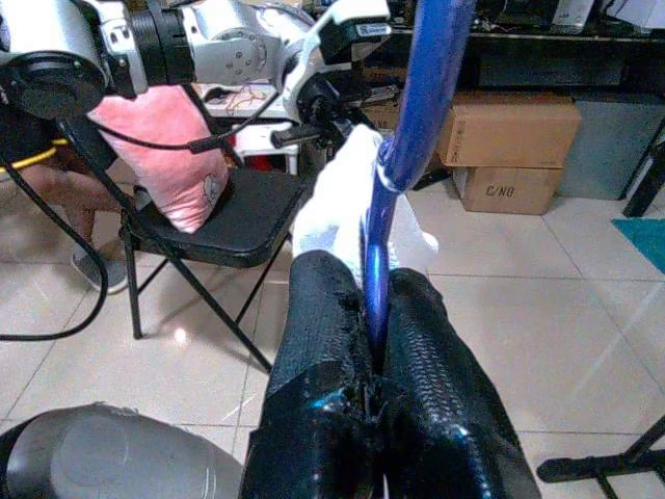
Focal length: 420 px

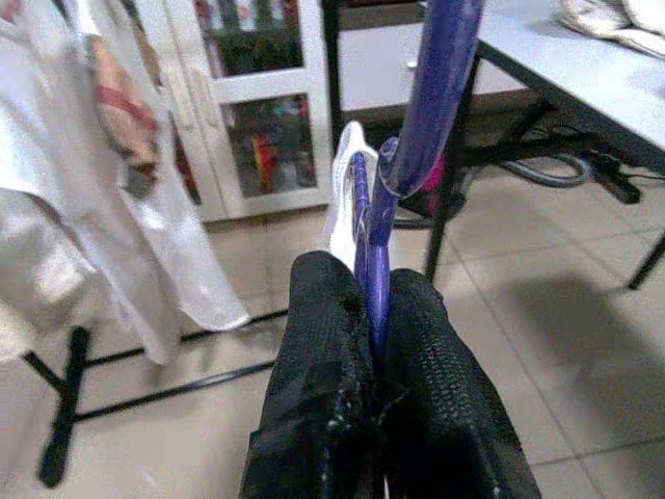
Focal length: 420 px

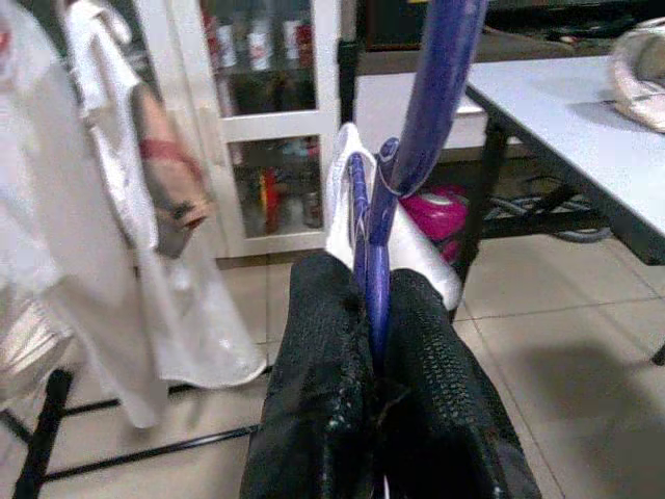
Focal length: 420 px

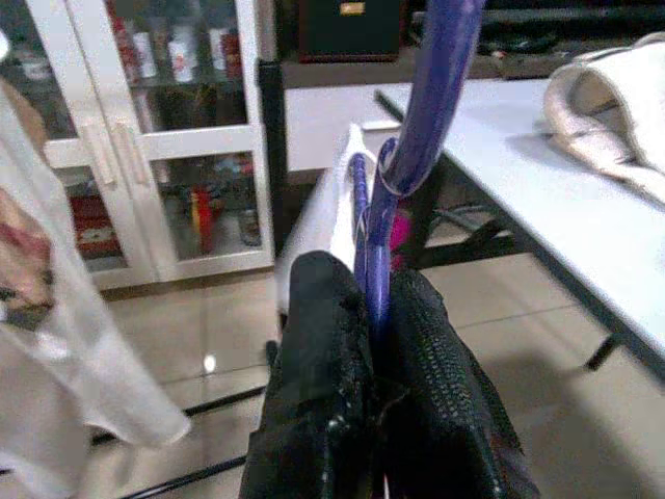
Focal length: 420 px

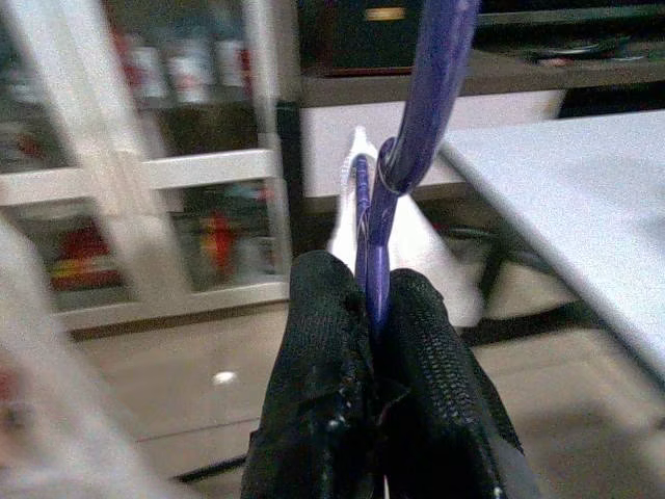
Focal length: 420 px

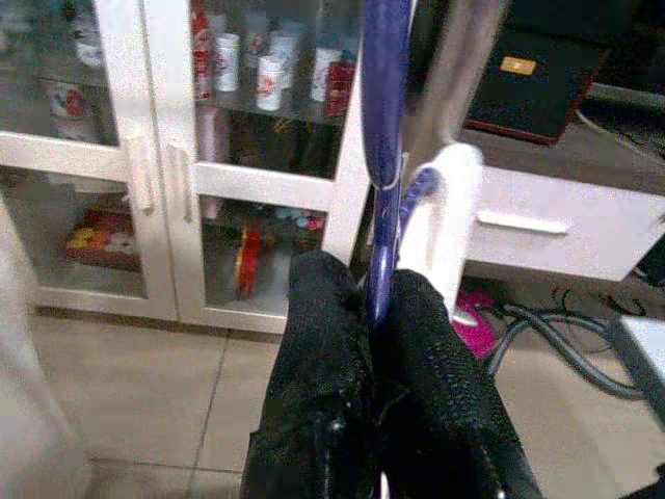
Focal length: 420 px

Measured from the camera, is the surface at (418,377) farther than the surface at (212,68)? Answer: no
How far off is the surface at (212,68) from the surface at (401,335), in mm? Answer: 662mm
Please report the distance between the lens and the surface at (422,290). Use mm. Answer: 78mm
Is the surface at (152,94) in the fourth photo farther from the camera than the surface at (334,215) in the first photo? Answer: yes
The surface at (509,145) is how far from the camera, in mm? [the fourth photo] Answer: 383mm
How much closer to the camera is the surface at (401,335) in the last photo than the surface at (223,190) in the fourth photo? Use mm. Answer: 974mm
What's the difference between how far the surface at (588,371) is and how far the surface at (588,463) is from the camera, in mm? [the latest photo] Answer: 179mm
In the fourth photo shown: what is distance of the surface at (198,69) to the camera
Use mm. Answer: 882mm
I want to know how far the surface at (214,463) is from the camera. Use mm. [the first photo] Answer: 351mm
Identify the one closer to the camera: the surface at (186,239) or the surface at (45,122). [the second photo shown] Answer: the surface at (45,122)
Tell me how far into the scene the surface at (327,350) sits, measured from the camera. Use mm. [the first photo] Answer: 62mm
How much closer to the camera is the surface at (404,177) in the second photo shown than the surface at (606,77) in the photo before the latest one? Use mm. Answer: 839mm
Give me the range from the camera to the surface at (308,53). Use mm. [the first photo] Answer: 336mm
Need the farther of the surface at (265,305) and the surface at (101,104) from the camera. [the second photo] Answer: the surface at (265,305)
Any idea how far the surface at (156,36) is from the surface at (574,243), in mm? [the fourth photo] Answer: 871mm
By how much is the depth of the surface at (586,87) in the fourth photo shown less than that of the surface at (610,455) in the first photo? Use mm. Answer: 512mm
